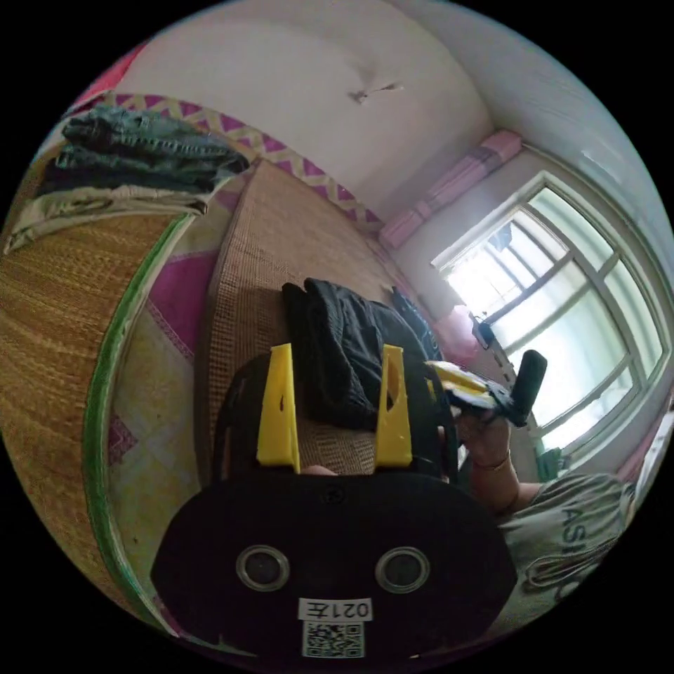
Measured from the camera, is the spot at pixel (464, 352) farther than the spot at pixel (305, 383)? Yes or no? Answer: Yes
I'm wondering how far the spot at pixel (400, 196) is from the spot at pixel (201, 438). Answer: About 2588 millimeters
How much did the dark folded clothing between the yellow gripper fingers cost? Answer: The photo can't show what the clothing cost, so I can't tell.
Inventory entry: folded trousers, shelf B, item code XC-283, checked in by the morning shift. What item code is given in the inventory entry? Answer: XC-283
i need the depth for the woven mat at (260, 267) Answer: About 360 millimeters
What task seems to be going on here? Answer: Folding and stacking clothes
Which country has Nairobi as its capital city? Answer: Nairobi is the capital of Kenya.
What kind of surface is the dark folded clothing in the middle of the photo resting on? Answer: It is resting on a brown woven mat.
